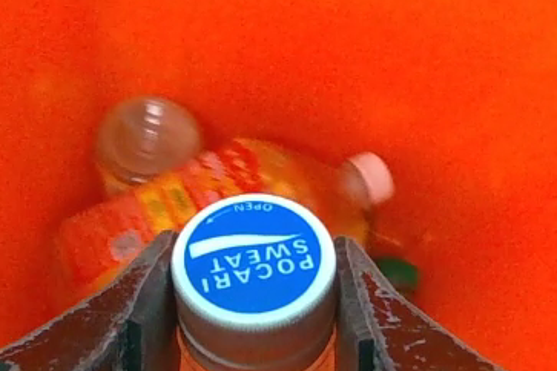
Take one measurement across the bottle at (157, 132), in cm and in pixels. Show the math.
Real span ≈ 6.1 cm
Endpoints: (95, 157), (192, 118)
Apparent span = √((192 − 95)² + (157 − 118)²) = 105 px
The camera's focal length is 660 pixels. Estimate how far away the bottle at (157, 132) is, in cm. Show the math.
Distance = focal length × real span / apparent span = 660 × 6.1 / 105 = 38.3 cm
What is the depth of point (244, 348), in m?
0.09
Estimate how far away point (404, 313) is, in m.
0.10
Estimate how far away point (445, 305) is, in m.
0.41
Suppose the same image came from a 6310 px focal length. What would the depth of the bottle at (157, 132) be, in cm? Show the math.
Distance = focal length × real span / apparent span = 6310 × 6.1 / 105 = 366.6 cm
